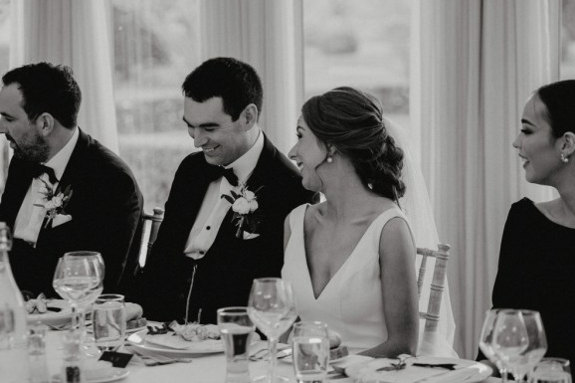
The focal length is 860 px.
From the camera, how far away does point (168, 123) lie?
204 inches

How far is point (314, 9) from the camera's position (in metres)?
4.69

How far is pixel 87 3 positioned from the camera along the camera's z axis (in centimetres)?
525

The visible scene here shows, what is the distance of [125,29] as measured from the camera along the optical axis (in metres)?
5.25

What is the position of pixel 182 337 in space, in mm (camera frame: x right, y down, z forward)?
(-277, 385, 2270)

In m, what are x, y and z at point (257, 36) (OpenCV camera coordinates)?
(-0.17, -0.85, 4.70)

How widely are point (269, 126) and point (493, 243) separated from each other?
1.35m

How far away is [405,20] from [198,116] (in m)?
1.63

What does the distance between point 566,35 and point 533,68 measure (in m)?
0.22

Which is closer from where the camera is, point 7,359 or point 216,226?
point 7,359

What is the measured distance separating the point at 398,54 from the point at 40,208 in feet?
6.52

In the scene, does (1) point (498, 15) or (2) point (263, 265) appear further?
(1) point (498, 15)

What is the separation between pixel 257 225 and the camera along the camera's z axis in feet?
10.4

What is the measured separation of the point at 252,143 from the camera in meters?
3.38

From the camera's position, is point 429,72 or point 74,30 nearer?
point 429,72

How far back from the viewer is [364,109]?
2.76 m

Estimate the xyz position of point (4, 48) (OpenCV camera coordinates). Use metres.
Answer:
(-1.88, -0.95, 5.71)

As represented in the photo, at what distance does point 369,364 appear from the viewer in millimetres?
1968

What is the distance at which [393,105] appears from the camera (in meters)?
4.57

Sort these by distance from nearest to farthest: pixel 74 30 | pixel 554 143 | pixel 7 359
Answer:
pixel 7 359
pixel 554 143
pixel 74 30

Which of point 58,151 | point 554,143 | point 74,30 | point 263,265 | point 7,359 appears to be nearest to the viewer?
point 7,359

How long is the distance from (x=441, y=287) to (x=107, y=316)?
1.08 meters

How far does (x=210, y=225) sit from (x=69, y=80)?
1121mm
